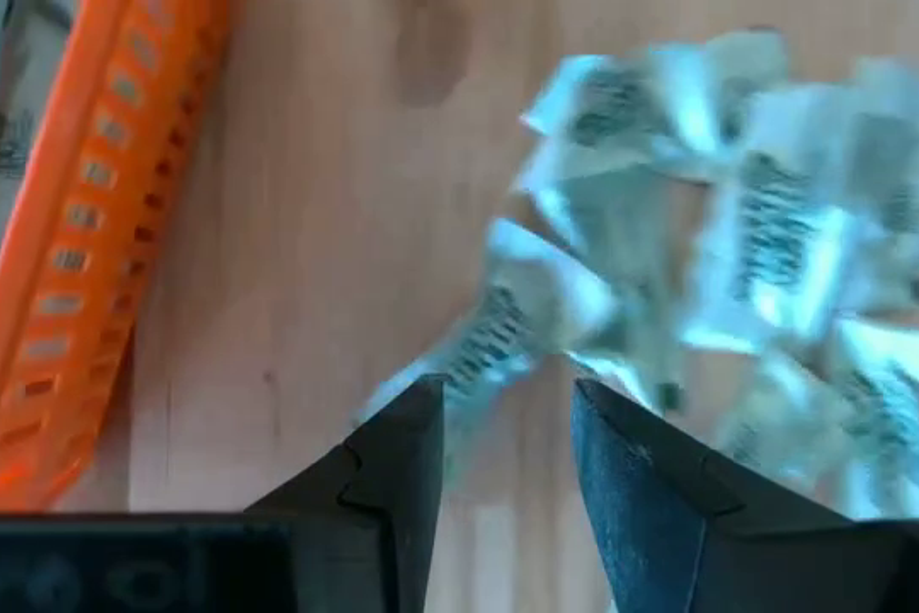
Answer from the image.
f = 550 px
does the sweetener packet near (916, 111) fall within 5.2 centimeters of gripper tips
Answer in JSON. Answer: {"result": false}
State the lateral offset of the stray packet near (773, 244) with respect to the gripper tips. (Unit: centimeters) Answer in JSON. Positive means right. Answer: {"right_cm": 6.1}
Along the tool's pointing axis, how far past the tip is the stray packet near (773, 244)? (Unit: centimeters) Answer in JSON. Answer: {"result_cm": 2.8}
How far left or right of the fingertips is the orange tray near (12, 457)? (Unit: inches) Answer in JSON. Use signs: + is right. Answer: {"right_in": -3.1}
